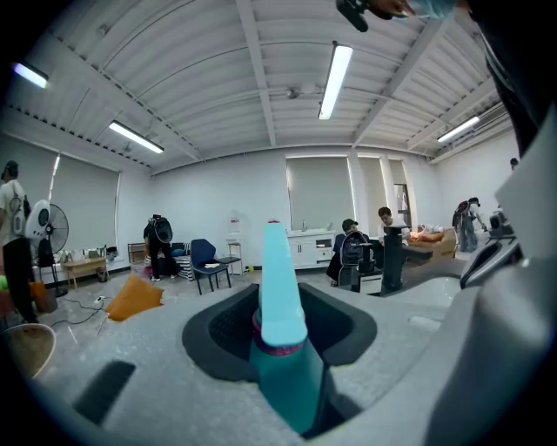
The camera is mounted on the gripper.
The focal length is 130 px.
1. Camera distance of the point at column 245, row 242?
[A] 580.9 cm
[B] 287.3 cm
B
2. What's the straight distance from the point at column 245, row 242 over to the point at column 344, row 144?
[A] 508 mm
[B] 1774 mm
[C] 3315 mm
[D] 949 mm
C
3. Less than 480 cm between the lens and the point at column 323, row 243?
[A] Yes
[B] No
A
